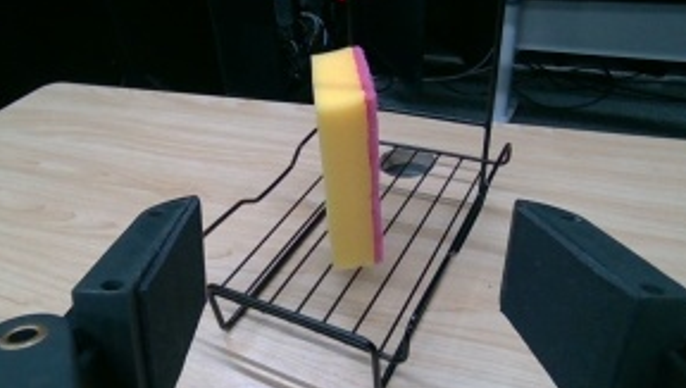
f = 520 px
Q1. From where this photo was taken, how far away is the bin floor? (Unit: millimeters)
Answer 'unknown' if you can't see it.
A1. unknown

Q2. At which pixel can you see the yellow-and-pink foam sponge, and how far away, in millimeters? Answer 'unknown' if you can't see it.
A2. (346, 155), 264 millimetres

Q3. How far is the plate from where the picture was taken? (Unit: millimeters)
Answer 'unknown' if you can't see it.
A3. unknown

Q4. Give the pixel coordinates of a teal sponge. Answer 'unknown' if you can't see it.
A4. unknown

